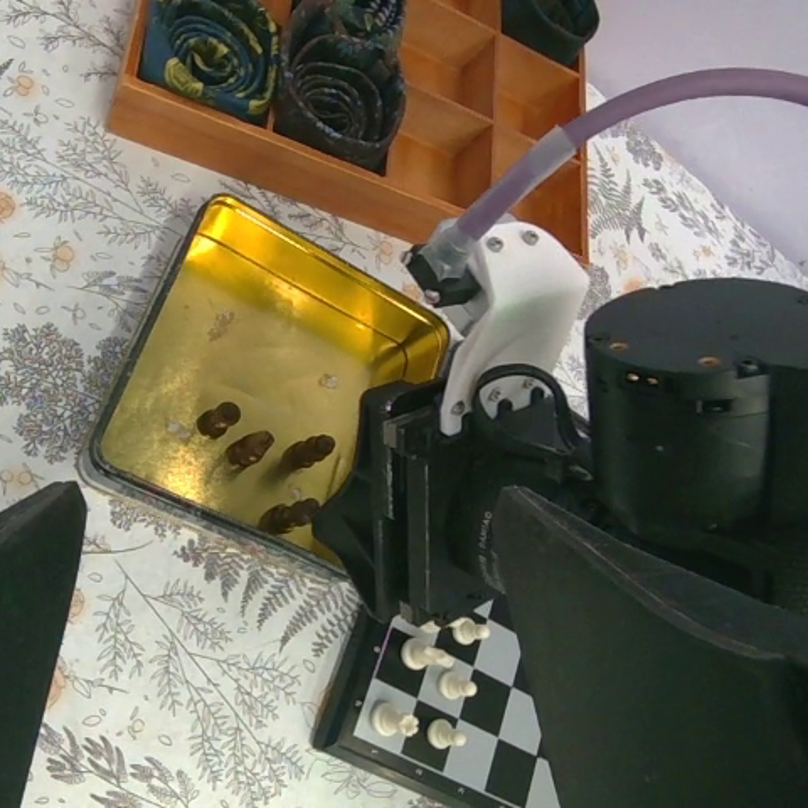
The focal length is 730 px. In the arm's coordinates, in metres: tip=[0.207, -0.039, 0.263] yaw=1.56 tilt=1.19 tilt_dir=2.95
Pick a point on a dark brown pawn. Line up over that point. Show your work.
Dark brown pawn: at (248, 450)
Where the gripper would land: (93, 569)
Gap right in the image ~ 0.074 m
Gap up in the image ~ 0.067 m
Image right, in the arm's axes = (cos(yaw), sin(yaw)) = (cos(1.56), sin(1.56)) = (0.011, 1.000)
Image up, in the arm's axes = (-sin(yaw), cos(yaw)) = (-1.000, 0.011)
Move = gap right * image right + gap up * image up = 0.074 * (0.011, 1.000) + 0.067 * (-1.000, 0.011) = (-0.066, 0.075) m
Target = tip + move = (0.207, -0.039) + (-0.066, 0.075) = (0.141, 0.036) m
Length of the move = sqrt((-0.066)**2 + 0.075**2) = 0.100 m
Already lined up (within 0.02 m)? 0.100 >= 0.02, so no
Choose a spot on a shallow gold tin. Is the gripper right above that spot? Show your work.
Shallow gold tin: at (276, 332)
Where the gripper would land: (93, 569)
Gap right in the image ~ 0.098 m
Gap up in the image ~ 0.148 m
Image right, in the arm's axes = (cos(yaw), sin(yaw)) = (cos(1.56), sin(1.56)) = (0.011, 1.000)
Image up, in the arm's axes = (-sin(yaw), cos(yaw)) = (-1.000, 0.011)
Move = gap right * image right + gap up * image up = 0.098 * (0.011, 1.000) + 0.148 * (-1.000, 0.011) = (-0.147, 0.100) m
Target = tip + move = (0.207, -0.039) + (-0.147, 0.100) = (0.060, 0.061) m
Length of the move = sqrt((-0.147)**2 + 0.100**2) = 0.178 m
Lined up (within 0.02 m)? 0.178 >= 0.02, so no
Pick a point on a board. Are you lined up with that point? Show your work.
Board: at (485, 773)
Where the gripper would land: (93, 569)
Gap right in the image ~ 0.235 m
Gap up in the image ~ -0.112 m
Image right, in the arm's axes = (cos(yaw), sin(yaw)) = (cos(1.56), sin(1.56)) = (0.011, 1.000)
Image up, in the arm's axes = (-sin(yaw), cos(yaw)) = (-1.000, 0.011)
Move = gap right * image right + gap up * image up = 0.235 * (0.011, 1.000) + (-0.112) * (-1.000, 0.011) = (0.115, 0.234) m
Target = tip + move = (0.207, -0.039) + (0.115, 0.234) = (0.322, 0.195) m
Length of the move = sqrt(0.115**2 + 0.234**2) = 0.261 m
Lined up (within 0.02 m)? 0.261 >= 0.02, so no
